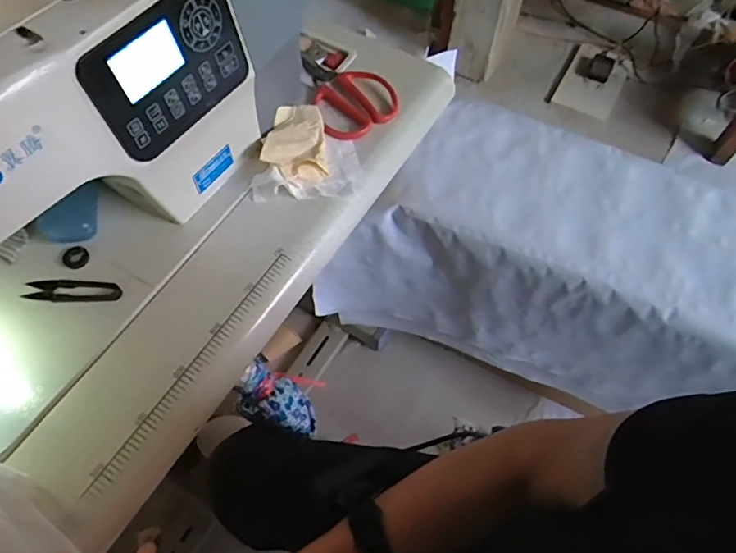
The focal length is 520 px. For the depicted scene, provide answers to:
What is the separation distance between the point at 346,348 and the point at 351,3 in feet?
4.334

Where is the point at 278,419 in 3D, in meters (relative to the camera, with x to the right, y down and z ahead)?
(-0.121, 0.193, 0.704)

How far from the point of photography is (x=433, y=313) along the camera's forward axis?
1.018m

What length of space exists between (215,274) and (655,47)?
1.576 meters

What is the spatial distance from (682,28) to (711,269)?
1.017 m

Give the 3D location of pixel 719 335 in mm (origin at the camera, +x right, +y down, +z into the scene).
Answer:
(493, 82, 733)

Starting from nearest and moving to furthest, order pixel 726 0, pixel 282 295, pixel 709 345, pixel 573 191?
pixel 282 295 → pixel 709 345 → pixel 573 191 → pixel 726 0

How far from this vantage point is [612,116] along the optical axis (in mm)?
1545

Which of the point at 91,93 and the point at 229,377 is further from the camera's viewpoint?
the point at 229,377

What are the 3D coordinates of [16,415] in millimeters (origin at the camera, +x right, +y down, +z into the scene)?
(-320, 127, 476)

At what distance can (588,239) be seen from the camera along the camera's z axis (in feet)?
2.590

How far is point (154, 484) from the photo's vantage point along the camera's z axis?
45.6cm

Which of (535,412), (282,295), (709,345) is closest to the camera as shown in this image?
(282,295)

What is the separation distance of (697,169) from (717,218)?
2.410ft

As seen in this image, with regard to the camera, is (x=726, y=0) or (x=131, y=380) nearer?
(x=131, y=380)

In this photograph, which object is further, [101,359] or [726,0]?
[726,0]

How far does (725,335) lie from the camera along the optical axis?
730 millimetres

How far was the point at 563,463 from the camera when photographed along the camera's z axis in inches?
14.95

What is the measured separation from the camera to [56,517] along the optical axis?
422mm

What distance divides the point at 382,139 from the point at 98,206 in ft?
1.075

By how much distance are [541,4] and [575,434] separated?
6.411 feet

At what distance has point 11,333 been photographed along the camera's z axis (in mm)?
502

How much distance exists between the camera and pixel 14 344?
1.637 ft
